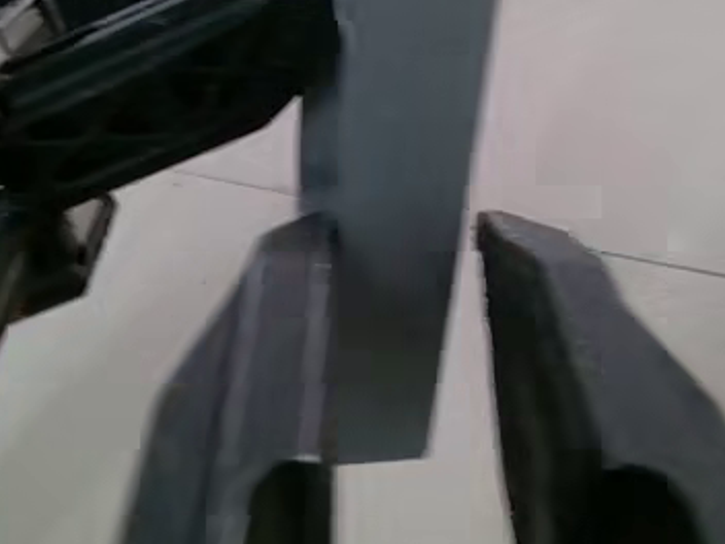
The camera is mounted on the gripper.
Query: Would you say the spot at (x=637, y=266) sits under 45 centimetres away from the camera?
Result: yes
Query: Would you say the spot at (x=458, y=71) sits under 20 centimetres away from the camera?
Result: yes
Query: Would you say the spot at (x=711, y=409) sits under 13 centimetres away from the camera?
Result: yes
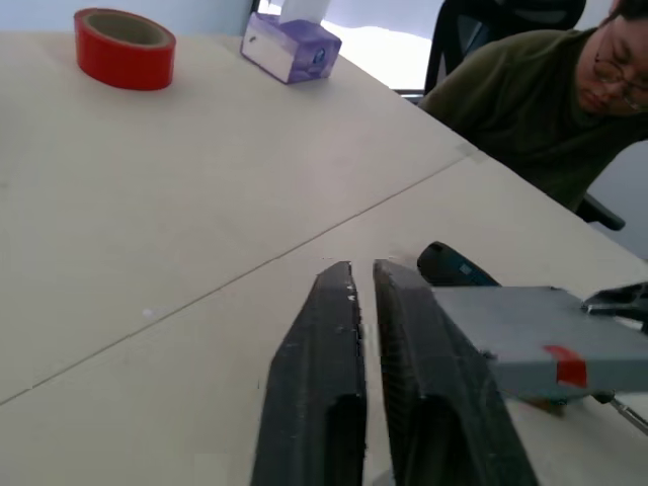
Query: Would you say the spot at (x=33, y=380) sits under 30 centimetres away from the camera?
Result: yes
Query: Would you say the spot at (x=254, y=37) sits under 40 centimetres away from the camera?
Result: no
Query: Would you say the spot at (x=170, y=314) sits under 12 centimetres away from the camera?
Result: no
